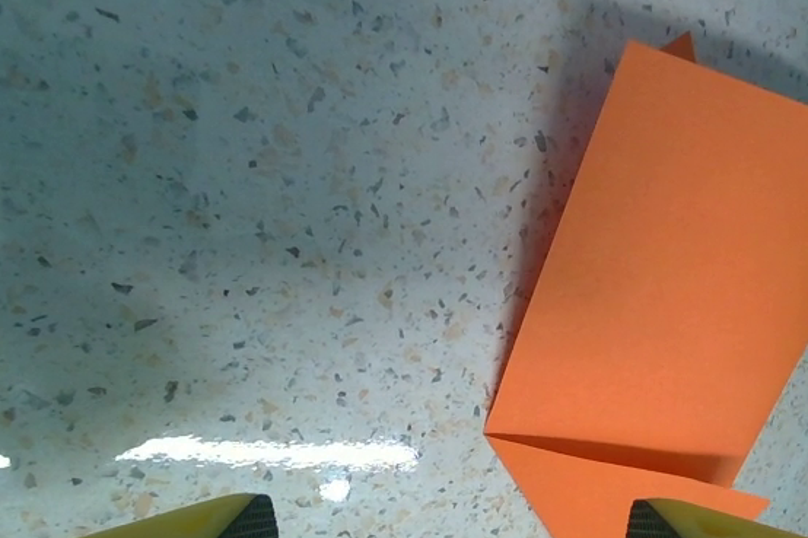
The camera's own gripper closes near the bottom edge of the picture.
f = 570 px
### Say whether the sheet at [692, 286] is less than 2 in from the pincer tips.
No

